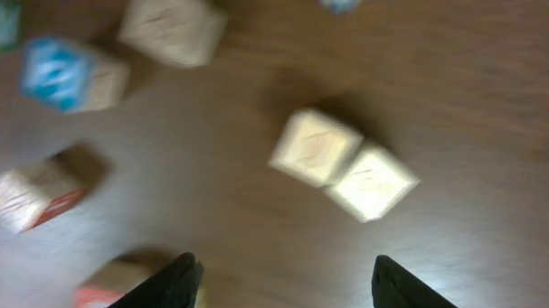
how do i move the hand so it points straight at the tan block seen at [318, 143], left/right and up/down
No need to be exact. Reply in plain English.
Move 18 mm to the right and 18 mm up.
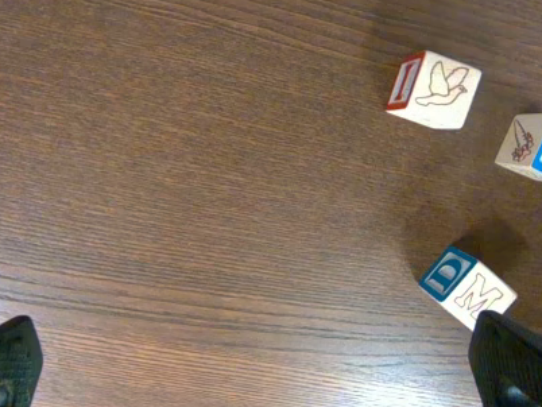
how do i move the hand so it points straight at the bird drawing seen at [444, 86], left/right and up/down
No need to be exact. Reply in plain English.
Move 90 mm to the right and 22 mm up.
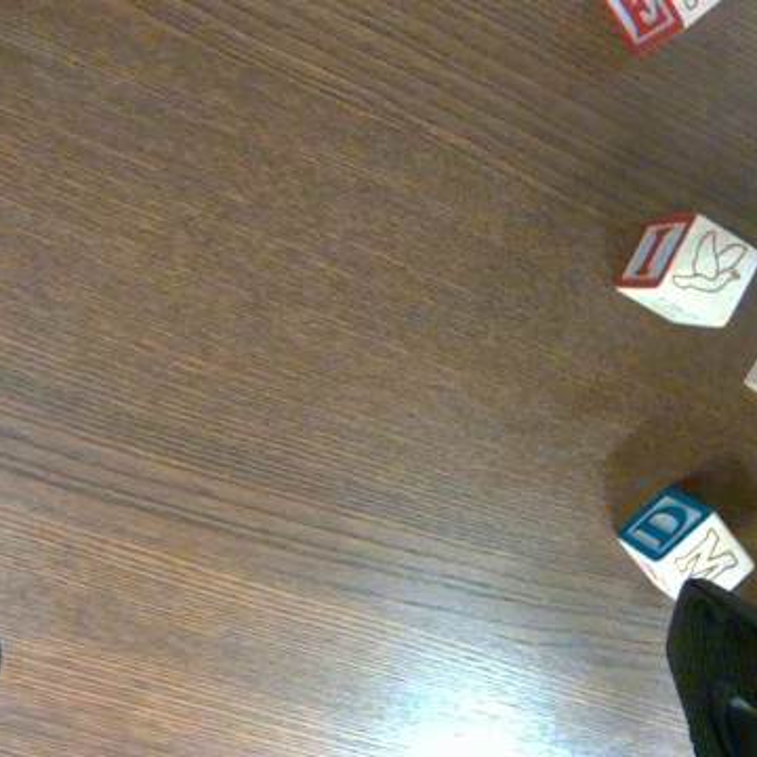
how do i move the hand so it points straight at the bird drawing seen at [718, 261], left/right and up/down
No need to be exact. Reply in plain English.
Move 133 mm to the right and 5 mm up.
